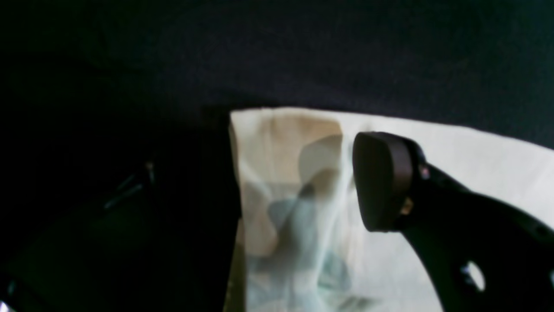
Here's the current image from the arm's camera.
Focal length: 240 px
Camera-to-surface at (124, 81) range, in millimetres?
Approx. 108 mm.
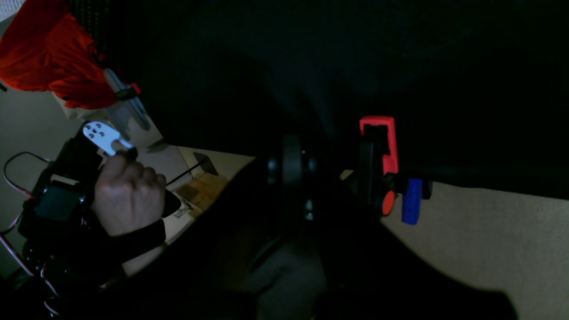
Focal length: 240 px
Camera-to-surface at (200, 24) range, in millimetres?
Approx. 303 mm.
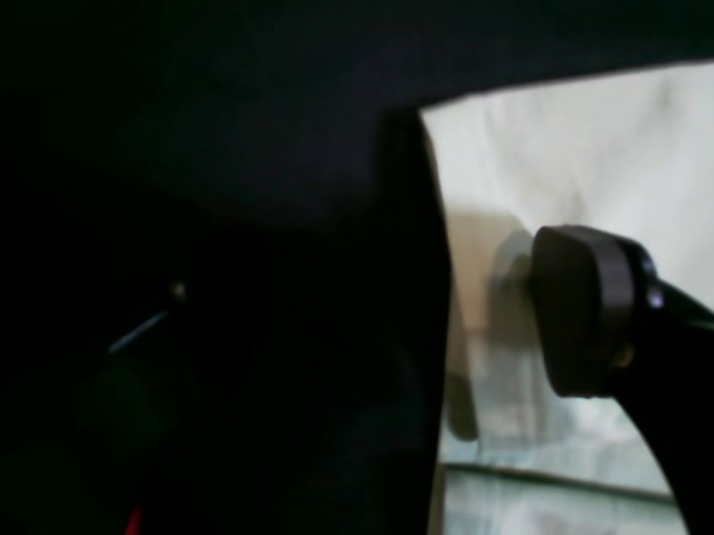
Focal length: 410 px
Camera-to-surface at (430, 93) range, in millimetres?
Approx. 134 mm.
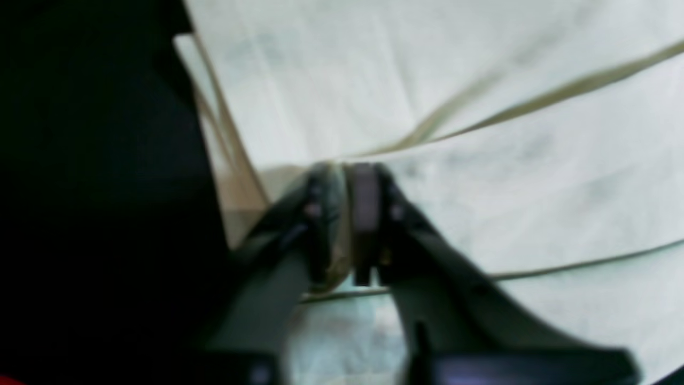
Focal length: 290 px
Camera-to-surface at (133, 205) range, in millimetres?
Approx. 124 mm.
